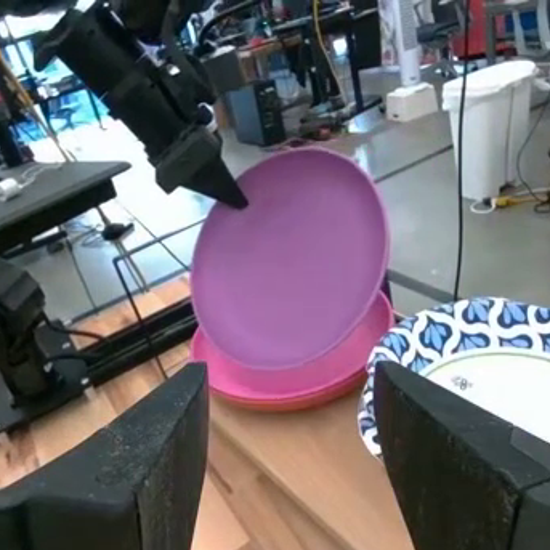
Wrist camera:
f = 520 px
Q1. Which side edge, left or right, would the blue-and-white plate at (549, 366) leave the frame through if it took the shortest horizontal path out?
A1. right

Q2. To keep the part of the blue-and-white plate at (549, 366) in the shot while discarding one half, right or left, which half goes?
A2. left

